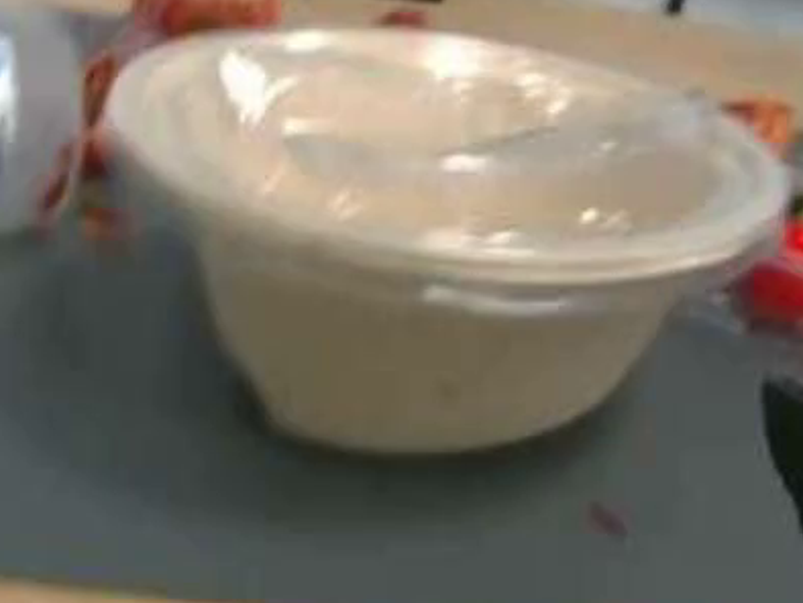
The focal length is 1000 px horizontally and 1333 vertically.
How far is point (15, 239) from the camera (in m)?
0.353
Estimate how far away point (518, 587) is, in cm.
25.5
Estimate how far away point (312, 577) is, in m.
0.249
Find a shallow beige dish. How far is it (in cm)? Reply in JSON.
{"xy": [520, 265], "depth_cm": 22.1}
